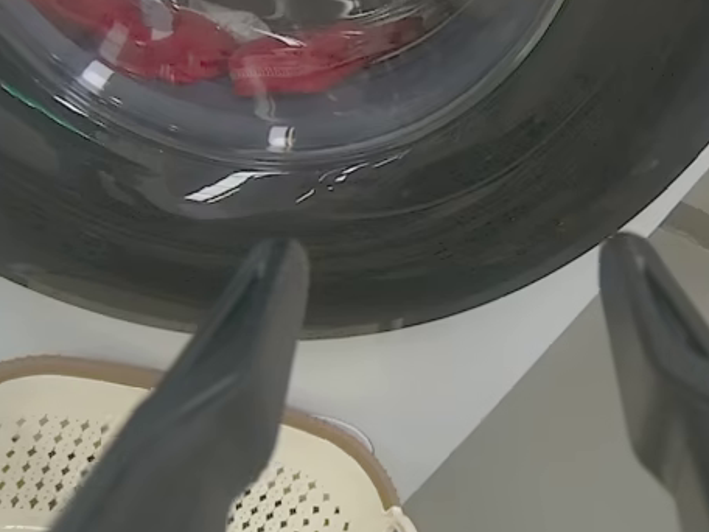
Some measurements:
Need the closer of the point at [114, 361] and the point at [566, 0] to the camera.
the point at [566, 0]

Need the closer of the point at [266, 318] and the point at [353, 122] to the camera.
the point at [266, 318]

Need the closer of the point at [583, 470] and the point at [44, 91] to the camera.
the point at [44, 91]

